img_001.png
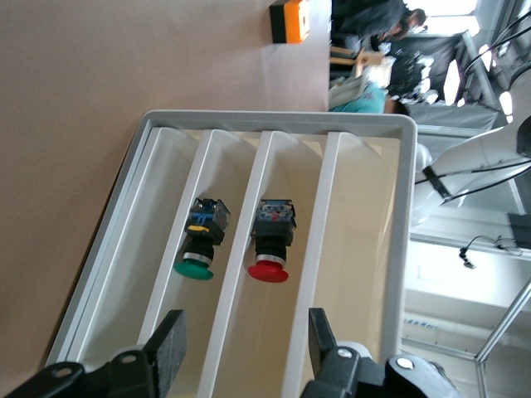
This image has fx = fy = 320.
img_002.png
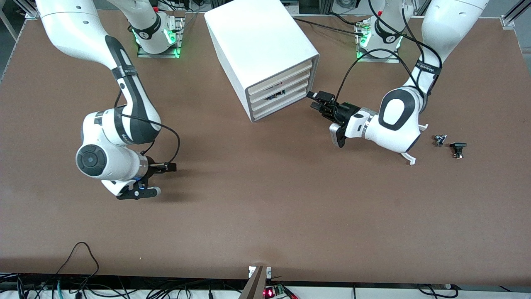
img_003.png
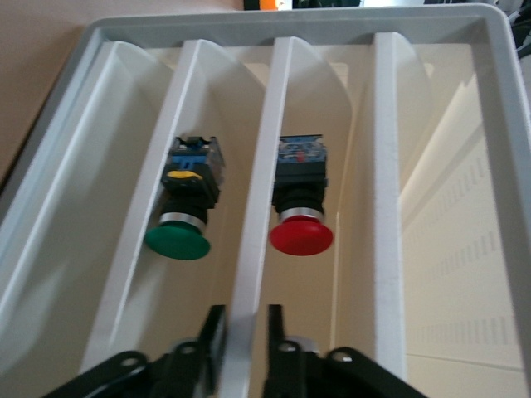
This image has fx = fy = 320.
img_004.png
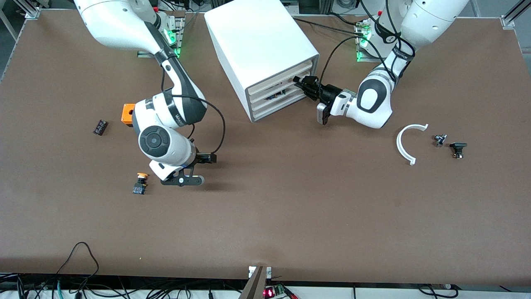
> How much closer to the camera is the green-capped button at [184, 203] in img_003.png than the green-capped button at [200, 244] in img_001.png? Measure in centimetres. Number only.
11.7
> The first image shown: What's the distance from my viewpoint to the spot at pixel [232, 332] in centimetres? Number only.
26.7
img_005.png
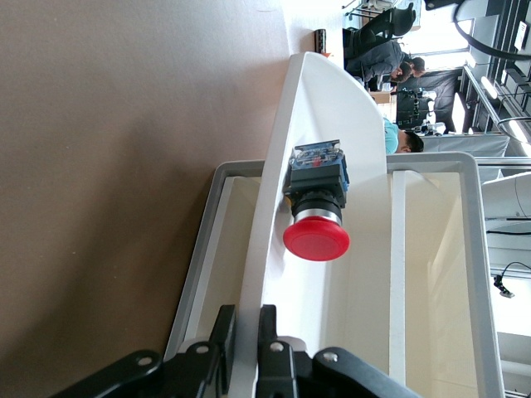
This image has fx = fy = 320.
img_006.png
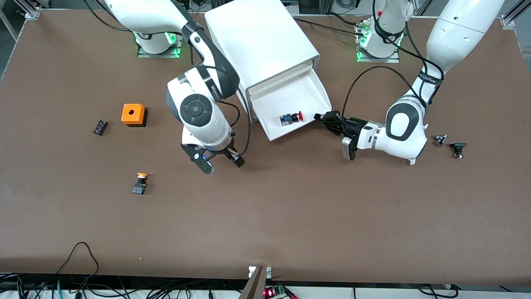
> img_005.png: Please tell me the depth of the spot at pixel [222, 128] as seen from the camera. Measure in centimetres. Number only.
41.9
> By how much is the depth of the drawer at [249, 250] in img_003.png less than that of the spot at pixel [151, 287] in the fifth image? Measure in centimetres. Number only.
14.6
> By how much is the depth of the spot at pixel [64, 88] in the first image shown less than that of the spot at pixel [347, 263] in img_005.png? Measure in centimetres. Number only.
7.1
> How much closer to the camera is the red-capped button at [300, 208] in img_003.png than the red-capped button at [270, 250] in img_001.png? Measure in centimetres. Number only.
10.8
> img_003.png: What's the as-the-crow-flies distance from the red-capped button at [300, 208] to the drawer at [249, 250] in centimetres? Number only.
4.3
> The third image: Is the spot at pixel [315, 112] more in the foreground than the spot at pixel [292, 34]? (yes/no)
no
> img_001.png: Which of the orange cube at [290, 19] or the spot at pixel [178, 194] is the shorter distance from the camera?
spot at pixel [178, 194]
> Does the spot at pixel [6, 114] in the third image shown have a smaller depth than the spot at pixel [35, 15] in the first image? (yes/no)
yes
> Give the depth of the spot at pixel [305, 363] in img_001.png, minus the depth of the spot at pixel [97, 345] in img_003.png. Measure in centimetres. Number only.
9.1
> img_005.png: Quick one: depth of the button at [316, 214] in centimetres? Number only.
19.4
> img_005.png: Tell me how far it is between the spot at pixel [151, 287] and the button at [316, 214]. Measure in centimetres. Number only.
19.3
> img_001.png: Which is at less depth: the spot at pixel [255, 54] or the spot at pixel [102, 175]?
spot at pixel [102, 175]
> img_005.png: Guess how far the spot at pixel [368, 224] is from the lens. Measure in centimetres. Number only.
35.1
